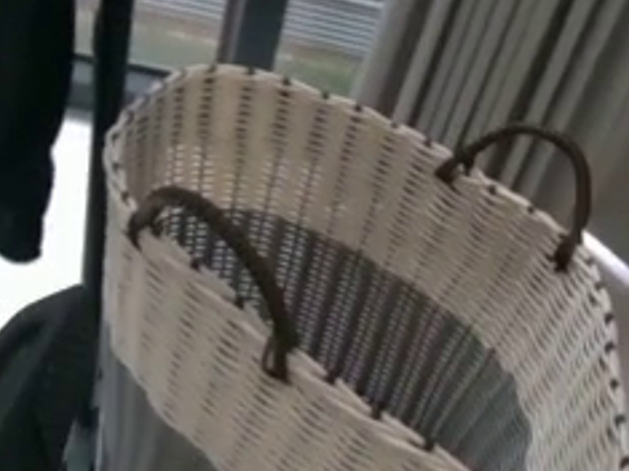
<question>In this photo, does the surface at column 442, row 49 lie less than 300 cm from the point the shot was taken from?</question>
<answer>Yes</answer>
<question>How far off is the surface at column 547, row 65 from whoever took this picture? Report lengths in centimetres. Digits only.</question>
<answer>128.5</answer>
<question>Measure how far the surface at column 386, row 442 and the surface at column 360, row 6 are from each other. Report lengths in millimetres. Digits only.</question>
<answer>1138</answer>
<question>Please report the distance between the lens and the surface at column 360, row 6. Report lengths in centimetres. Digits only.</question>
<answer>150.7</answer>
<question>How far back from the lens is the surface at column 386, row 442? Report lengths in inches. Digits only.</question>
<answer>19.2</answer>
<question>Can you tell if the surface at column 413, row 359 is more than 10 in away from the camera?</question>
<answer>Yes</answer>
